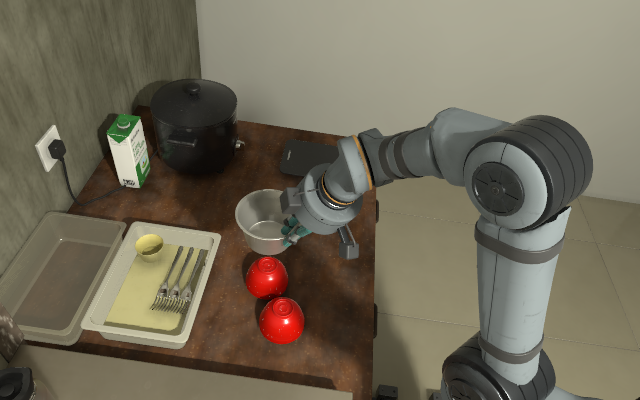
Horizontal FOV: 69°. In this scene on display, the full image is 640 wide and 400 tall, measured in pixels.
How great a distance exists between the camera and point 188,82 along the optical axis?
1.388 meters

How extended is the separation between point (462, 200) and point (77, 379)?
208.4 cm

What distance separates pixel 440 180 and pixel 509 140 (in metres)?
2.282

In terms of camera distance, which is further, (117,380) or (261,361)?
(261,361)

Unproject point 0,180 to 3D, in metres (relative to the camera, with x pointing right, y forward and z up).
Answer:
(-0.674, 0.984, 0.041)

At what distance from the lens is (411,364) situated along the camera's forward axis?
1836 mm

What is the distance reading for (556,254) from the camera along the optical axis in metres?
0.448

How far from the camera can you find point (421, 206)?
96.92 inches

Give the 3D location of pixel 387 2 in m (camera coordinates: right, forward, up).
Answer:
(0.292, 2.012, 0.853)

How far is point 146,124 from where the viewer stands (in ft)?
5.100

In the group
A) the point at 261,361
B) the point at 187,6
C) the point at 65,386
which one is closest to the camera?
the point at 65,386

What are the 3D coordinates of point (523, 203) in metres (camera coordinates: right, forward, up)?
(0.176, 0.403, -0.003)

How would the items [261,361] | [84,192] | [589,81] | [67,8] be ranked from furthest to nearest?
1. [589,81]
2. [84,192]
3. [67,8]
4. [261,361]

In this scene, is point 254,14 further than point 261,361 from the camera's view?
Yes

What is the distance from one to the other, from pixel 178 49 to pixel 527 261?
72.71 inches

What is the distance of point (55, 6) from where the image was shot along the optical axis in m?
1.082

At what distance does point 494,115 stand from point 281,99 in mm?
1088

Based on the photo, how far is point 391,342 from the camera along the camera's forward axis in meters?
1.893

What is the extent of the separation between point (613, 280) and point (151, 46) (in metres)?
2.307

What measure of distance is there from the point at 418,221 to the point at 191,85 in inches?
56.88

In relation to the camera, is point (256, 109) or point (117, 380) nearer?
point (117, 380)

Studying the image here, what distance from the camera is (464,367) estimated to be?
1.814 feet

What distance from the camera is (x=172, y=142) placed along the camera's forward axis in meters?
1.271
